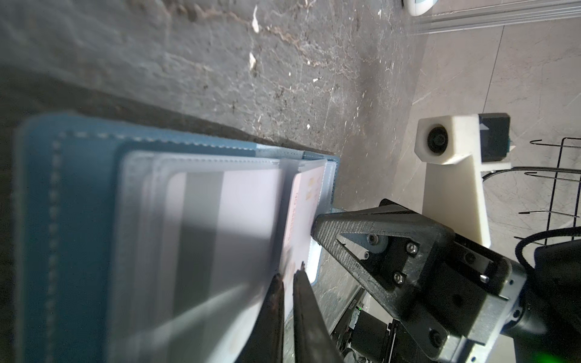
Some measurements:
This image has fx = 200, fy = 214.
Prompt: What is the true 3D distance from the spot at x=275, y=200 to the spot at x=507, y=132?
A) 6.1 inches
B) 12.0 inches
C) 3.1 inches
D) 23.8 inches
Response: A

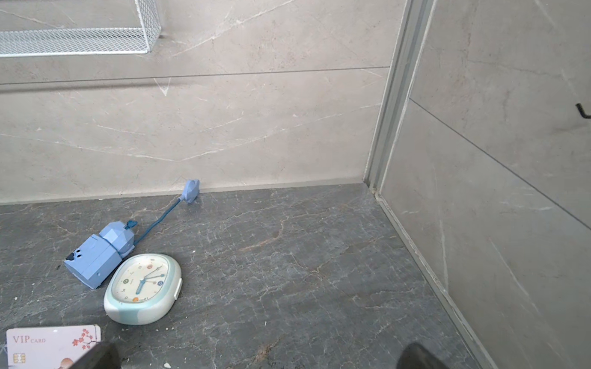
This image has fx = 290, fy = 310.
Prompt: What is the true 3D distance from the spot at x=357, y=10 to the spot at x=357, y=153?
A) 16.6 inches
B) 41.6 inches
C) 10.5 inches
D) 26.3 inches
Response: C

